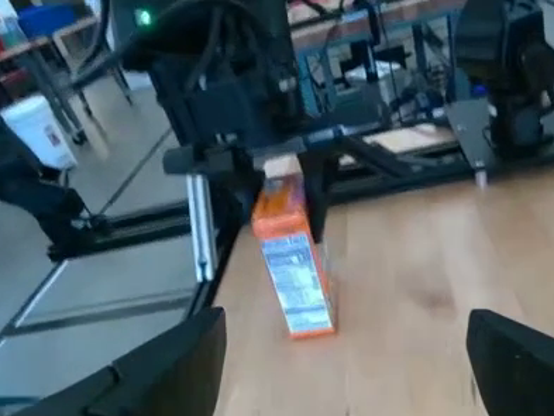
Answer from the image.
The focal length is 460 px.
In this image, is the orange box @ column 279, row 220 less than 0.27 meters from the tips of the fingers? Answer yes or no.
Yes
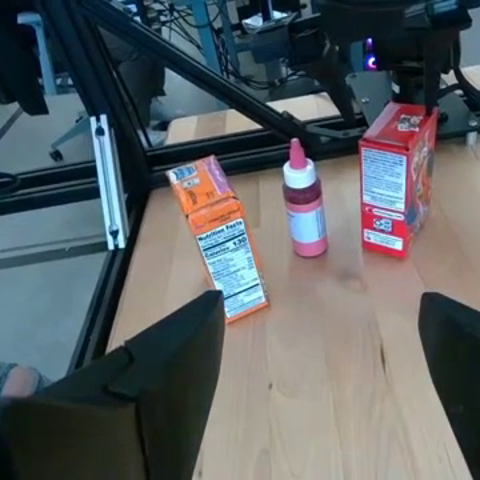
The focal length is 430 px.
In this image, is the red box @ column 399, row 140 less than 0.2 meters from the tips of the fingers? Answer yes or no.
No
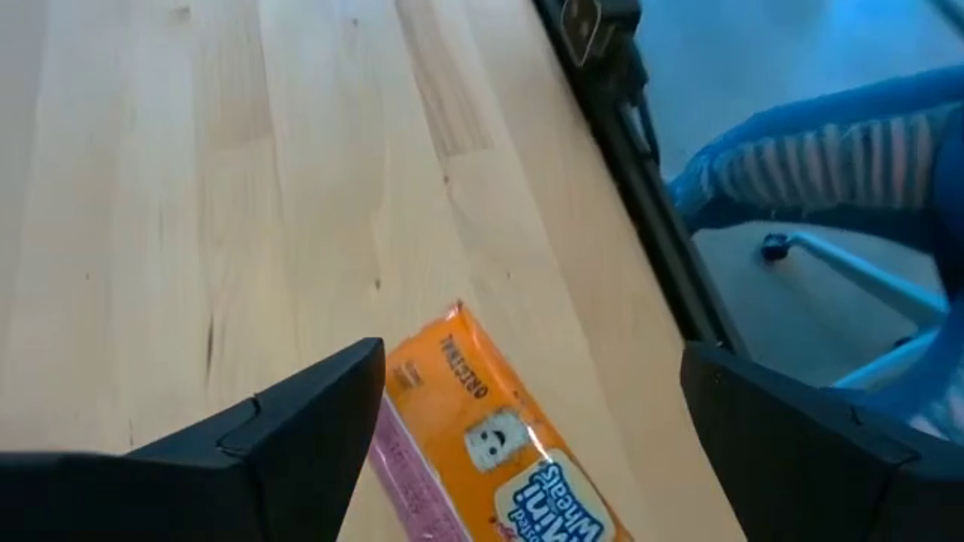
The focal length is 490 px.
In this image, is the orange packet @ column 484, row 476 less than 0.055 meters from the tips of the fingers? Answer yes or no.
Yes
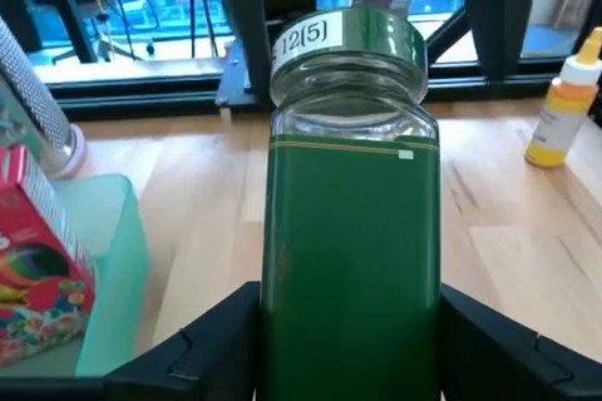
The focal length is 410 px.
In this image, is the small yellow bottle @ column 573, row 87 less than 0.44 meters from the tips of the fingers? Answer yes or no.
Yes
